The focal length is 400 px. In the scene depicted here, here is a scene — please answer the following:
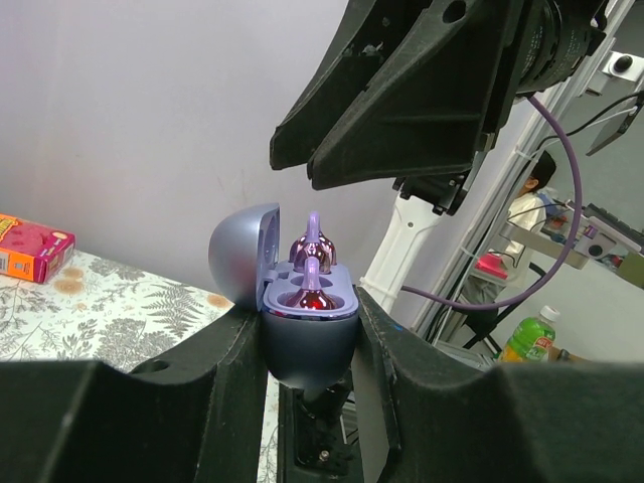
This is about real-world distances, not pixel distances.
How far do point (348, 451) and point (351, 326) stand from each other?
0.483m

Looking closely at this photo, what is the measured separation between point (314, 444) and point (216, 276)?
47.1cm

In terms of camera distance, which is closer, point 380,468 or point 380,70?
point 380,468

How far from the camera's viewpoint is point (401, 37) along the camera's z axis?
18.3 cm

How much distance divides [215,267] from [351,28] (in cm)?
12.6

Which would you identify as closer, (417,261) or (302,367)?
(302,367)

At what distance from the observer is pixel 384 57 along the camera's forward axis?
0.591 feet

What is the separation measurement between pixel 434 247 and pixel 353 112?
692 millimetres

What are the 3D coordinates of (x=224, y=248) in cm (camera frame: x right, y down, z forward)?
(-2.3, 0.1, 10.1)

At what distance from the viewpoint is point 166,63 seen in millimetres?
635

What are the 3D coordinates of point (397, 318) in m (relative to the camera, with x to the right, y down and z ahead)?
(0.183, 0.159, 0.860)

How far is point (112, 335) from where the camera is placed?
544 millimetres

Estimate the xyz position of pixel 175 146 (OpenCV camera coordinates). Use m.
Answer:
(-0.241, -0.172, 0.684)

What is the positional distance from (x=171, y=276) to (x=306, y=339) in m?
0.728

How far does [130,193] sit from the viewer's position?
0.709m

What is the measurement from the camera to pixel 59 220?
0.719 meters

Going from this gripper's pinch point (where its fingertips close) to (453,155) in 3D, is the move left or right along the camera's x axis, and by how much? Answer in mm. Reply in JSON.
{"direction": "right", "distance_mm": 63}

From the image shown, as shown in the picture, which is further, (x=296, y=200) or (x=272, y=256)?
(x=296, y=200)

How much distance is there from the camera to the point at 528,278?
6.246 feet

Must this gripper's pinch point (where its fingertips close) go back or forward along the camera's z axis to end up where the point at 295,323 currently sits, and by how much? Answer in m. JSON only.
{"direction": "back", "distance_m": 0.051}

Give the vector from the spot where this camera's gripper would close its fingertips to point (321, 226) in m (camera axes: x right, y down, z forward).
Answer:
(0.015, -0.053, 0.609)

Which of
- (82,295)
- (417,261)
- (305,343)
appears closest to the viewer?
(305,343)

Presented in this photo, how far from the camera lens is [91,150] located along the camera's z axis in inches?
26.65

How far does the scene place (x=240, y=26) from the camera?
0.623 meters

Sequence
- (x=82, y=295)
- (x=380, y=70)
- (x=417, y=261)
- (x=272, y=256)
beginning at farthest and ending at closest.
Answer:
(x=417, y=261)
(x=82, y=295)
(x=380, y=70)
(x=272, y=256)

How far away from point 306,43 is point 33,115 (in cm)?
46.9

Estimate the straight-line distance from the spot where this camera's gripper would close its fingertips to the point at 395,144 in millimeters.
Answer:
70
